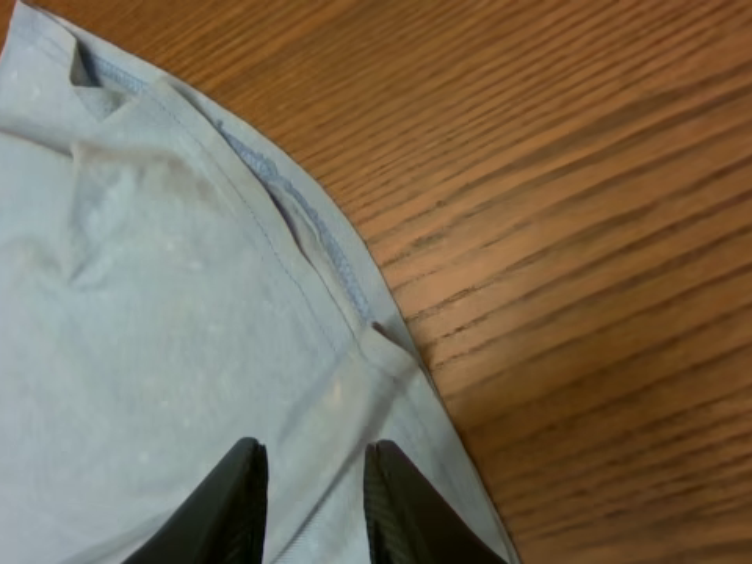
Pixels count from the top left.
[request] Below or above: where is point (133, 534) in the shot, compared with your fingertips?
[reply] Point (133, 534) appears below the fingertips in the shot.
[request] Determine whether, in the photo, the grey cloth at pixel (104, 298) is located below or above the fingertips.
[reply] The grey cloth at pixel (104, 298) appears above the fingertips in the photo.
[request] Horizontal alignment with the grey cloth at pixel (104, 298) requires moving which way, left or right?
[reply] Easy: left.
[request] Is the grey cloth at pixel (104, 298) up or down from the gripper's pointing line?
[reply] For pointing at the grey cloth at pixel (104, 298), the required vertical shift in the gripper frame is down.
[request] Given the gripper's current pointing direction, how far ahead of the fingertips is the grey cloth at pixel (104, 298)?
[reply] The grey cloth at pixel (104, 298) is 0.130 meters ahead.
